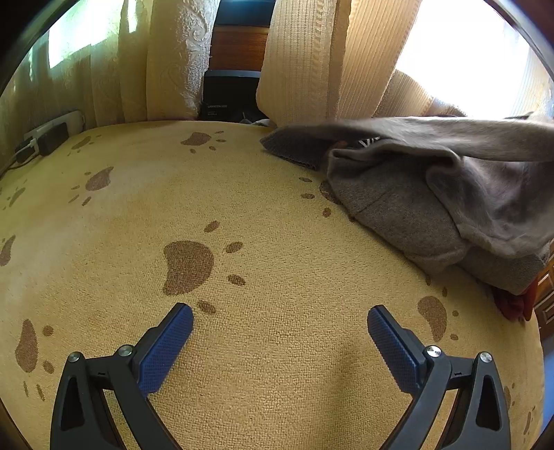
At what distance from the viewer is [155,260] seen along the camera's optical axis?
116 mm

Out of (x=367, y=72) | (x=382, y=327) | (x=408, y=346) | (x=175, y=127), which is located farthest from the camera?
(x=175, y=127)

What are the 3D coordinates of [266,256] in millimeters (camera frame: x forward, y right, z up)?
(135, -8, -9)

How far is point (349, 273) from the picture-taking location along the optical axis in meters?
0.141

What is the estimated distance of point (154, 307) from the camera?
3.91 inches

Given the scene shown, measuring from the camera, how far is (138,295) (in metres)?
0.100

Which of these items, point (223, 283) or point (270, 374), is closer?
point (270, 374)

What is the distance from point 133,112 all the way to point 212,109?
0.399ft

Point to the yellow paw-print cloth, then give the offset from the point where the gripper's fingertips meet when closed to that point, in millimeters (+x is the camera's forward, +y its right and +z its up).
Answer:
[277, 284], offset (-5, -1, 10)

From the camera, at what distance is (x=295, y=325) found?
11.2cm

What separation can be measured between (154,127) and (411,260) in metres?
0.337

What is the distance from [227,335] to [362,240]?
0.408 ft

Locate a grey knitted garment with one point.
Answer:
(409,204)

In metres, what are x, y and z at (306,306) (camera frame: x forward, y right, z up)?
(0.120, 0.016, -0.037)

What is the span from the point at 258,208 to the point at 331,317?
0.094 meters

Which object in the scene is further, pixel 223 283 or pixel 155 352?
pixel 223 283

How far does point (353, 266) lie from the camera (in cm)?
14.6

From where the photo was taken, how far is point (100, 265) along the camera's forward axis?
0.102m

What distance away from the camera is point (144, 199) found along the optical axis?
139mm

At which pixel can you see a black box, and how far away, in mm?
(229, 93), 254 mm
